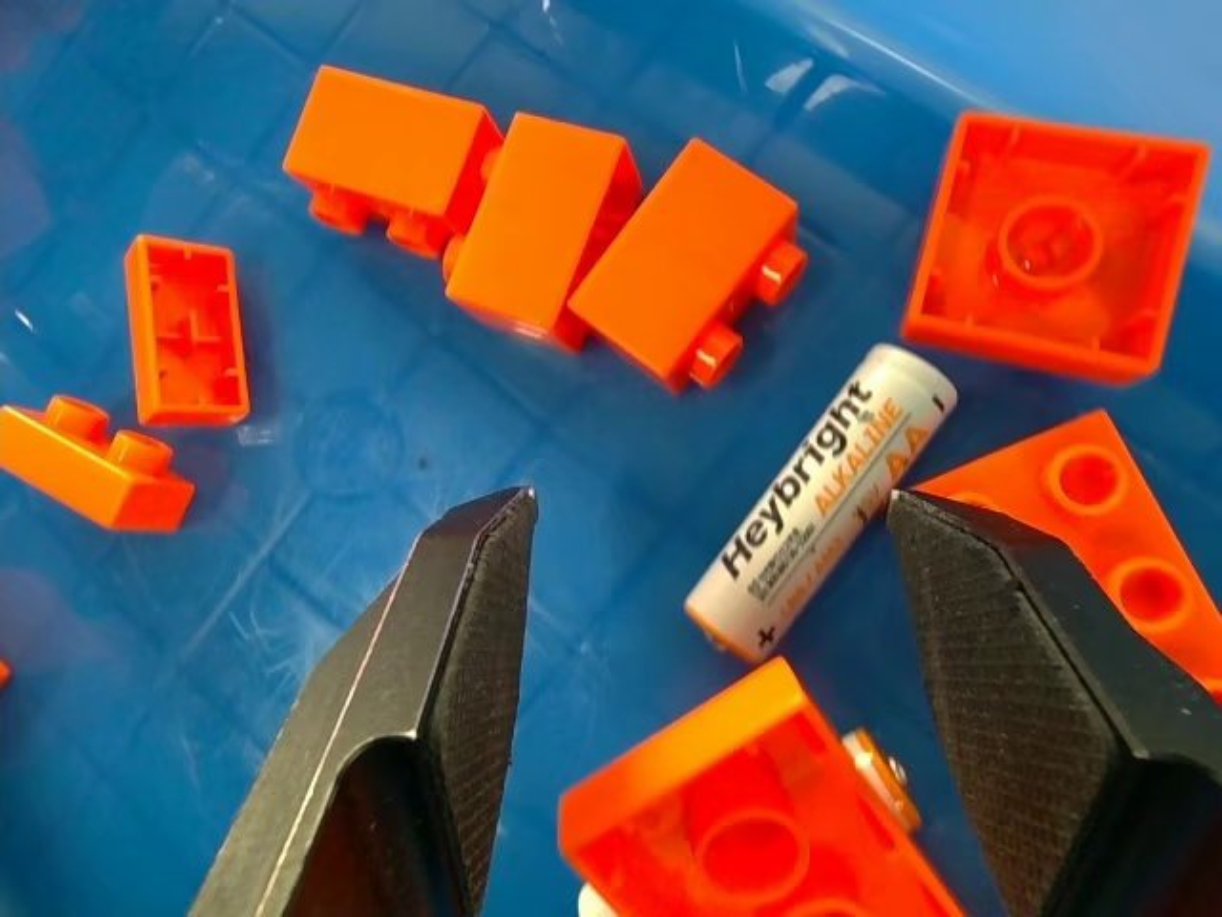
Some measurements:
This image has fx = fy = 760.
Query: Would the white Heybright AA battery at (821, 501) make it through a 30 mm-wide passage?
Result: Yep.
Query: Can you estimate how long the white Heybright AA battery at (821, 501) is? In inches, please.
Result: 2.1
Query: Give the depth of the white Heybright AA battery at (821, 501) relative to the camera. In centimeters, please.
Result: 11.7
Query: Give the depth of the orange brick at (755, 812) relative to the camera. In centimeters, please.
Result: 9.4
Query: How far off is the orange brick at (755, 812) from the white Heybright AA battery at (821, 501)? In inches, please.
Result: 1.8
